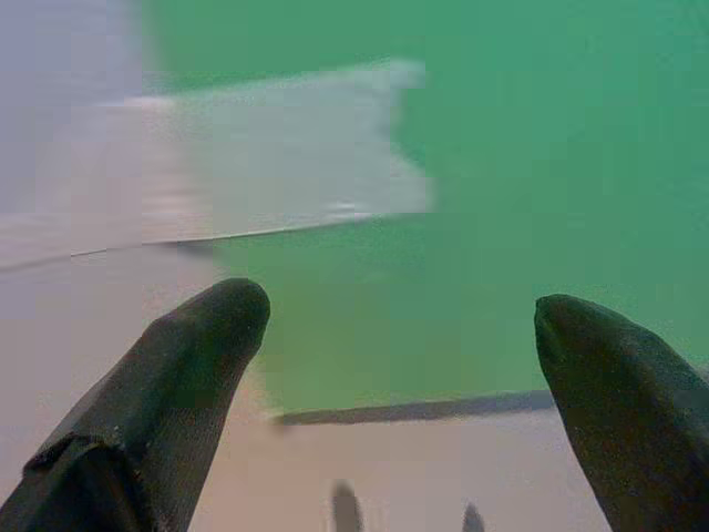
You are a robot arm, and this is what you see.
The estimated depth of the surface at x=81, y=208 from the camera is 155 mm.
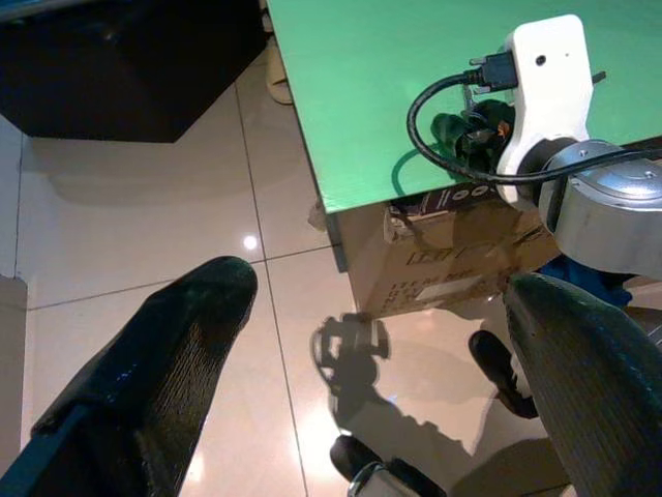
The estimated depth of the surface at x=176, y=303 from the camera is 73 mm.
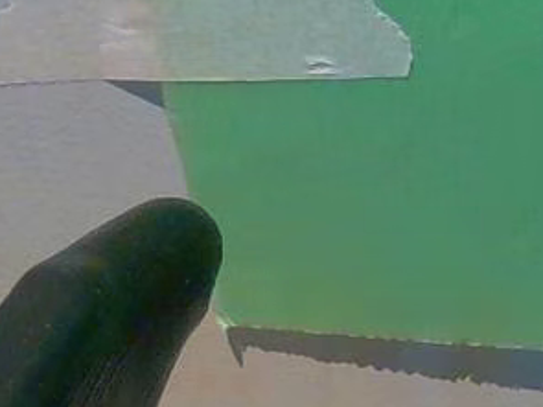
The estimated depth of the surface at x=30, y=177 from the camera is 246 mm.
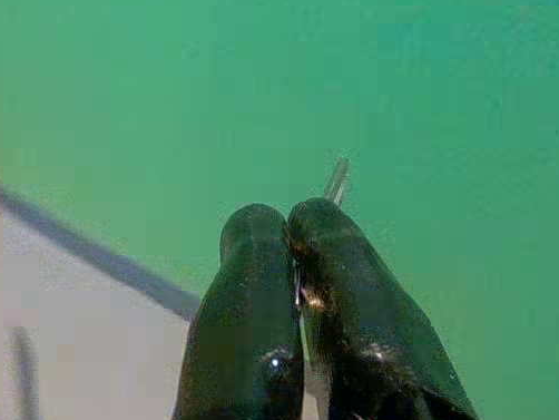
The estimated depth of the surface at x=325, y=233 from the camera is 79 mm.
